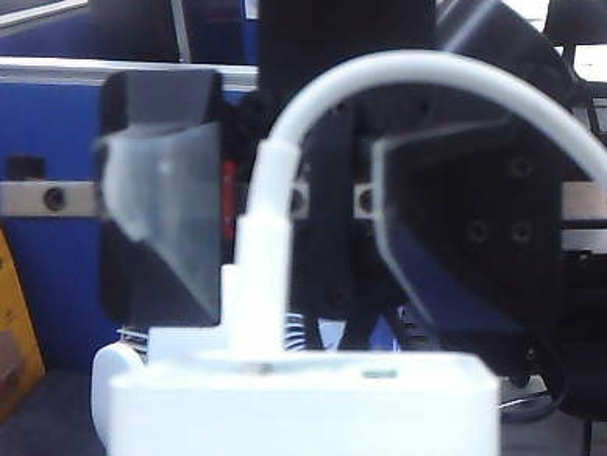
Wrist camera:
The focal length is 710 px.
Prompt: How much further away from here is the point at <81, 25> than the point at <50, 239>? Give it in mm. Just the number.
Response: 409

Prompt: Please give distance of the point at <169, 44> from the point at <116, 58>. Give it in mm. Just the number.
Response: 158

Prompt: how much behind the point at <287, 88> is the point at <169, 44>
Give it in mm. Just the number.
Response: 683

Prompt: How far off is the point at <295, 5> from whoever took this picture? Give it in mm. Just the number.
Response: 186

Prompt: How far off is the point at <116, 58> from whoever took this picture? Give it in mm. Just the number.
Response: 1003

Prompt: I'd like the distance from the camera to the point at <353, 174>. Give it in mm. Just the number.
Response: 180

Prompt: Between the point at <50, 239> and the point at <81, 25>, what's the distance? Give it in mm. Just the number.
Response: 551

